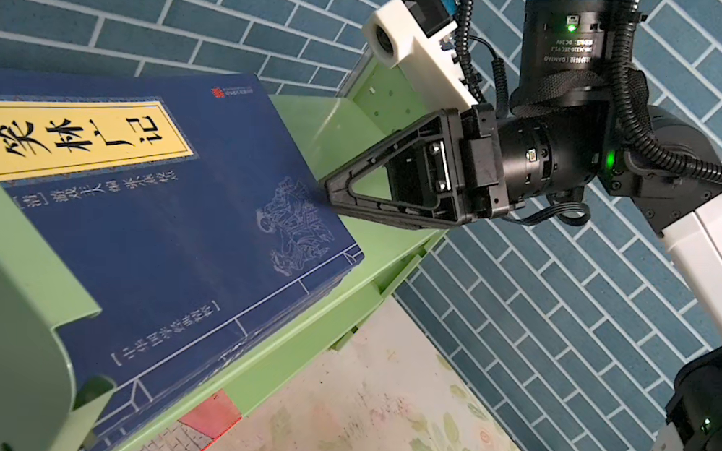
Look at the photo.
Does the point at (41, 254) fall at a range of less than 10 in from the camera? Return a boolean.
True
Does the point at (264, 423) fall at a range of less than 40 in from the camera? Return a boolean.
True
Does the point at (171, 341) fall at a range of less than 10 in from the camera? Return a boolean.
True
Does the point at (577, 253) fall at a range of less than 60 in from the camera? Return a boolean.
True
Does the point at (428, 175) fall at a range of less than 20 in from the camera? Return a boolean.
True
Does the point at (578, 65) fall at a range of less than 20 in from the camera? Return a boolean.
True
